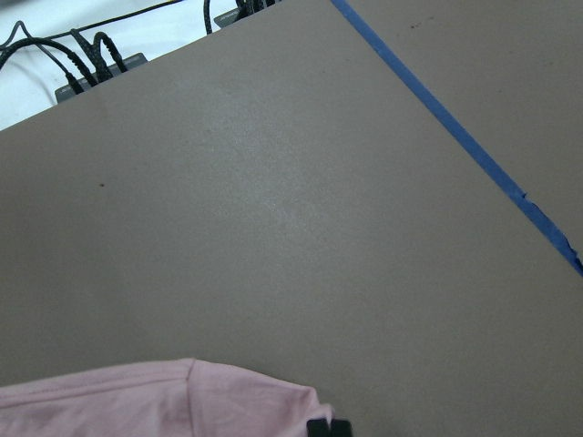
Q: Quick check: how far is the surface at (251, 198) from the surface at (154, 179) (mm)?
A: 64 mm
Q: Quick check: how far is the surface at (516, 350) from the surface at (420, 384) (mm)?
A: 54 mm
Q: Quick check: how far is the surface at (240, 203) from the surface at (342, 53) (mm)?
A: 139 mm
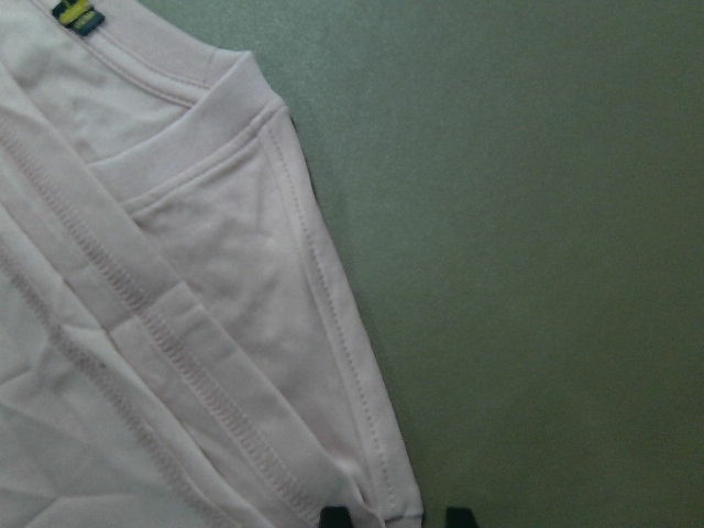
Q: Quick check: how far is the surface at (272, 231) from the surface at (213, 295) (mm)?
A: 27 mm
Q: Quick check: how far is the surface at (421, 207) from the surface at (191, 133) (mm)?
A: 78 mm
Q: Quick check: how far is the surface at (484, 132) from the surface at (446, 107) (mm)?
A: 15 mm
